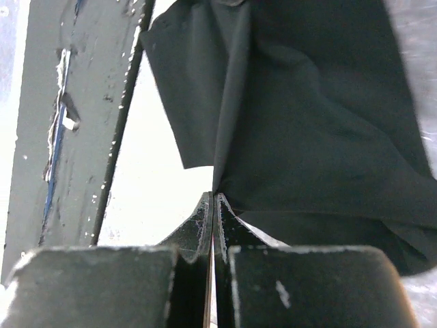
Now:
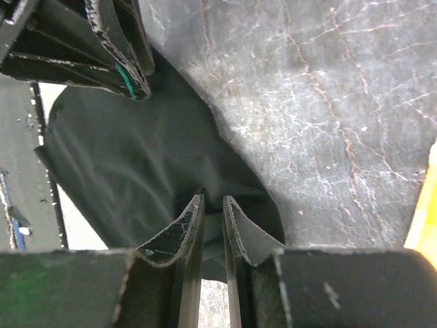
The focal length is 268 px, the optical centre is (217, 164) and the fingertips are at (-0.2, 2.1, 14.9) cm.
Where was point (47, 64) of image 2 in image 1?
out of view
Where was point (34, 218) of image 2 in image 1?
[88, 114]
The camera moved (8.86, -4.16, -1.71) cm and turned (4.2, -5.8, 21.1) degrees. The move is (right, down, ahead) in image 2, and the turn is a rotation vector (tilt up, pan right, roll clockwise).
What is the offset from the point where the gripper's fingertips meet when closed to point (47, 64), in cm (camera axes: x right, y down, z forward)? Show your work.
Match in image 1: out of view, so can't triangulate
Depth ~ 13.2 cm
Right of the camera = (x - centre x) * depth / focal length = (47 - 217) * 13.2 / 268 = -8.4 cm
Down from the camera = (y - centre y) * depth / focal length = (64 - 164) * 13.2 / 268 = -4.9 cm
Offset = (right, down, depth) - fingertips = (-8.4, -4.9, 13.2) - (-0.2, 2.1, 14.9) = (-8.2, -7.0, -1.7) cm
Between the fingers? no
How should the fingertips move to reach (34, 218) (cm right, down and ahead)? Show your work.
Match in image 1: (88, 114)
Lens distortion: small
Corrected for the turn = (88, 114) rotated by (-4.2, 5.8, -21.1) degrees = (115, 178)
Parallax in x = 115 - 34 = 81 px
Pixels from centre = 115 - 217 = -102 px
Depth = (focal length * move right - pixels from centre * move ahead) / parallax = (268 * 8.86 - (-102) * (-1.71)) / 81 = (2374.48 - 174.42) / 81 = 2200.06 / 81 = 27.2 cm
Right of the camera ~ -18.8 cm
Down from the camera ~ 5.5 cm
Offset = (right, down, depth) - fingertips = (-18.8, 5.5, 27.2) - (-0.2, 2.1, 14.9) = (-18.6, 3.4, 12.3) cm
Between the fingers? no
